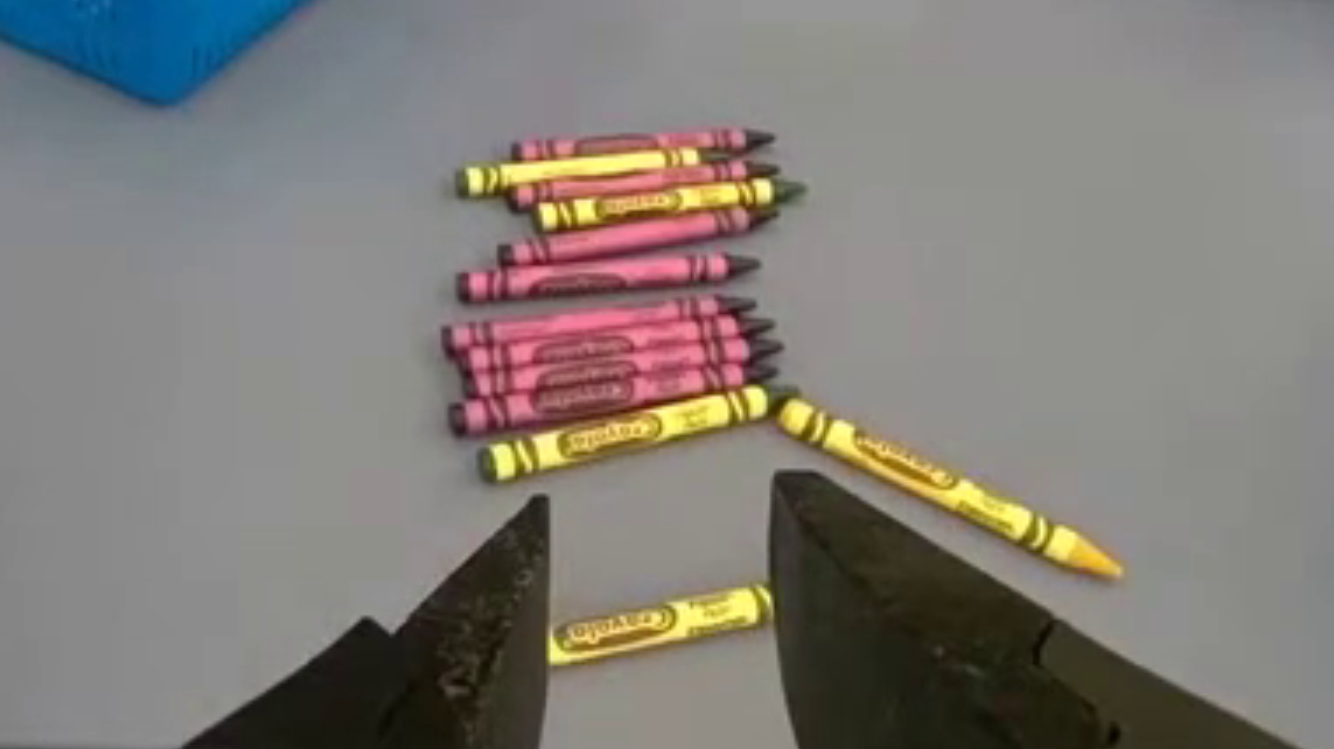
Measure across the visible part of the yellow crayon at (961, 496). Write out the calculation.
Physical size: about 9.2 cm
Edge pixels: (783, 410), (1123, 575)
Apparent size = sqrt((1123 - 783)^2 + (575 - 410)^2) = 378 px
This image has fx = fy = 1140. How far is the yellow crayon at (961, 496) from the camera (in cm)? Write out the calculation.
Distance from the camera = focal length * physical size / apparent size = 1140 * 9.2 / 378 = 27.7 cm
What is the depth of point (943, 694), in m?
0.066
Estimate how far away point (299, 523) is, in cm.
27.0
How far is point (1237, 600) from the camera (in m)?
0.285
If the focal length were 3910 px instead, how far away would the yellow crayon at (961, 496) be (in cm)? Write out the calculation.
Distance from the camera = focal length * physical size / apparent size = 3910 * 9.2 / 378 = 95.2 cm
